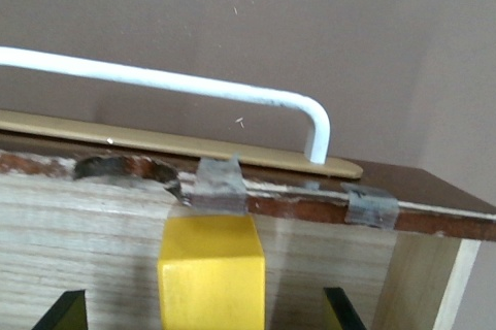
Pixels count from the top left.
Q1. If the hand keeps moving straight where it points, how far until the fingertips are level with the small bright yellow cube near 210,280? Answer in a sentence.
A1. The approach depth from the fingertips to the small bright yellow cube near 210,280 is about 16 millimeters.

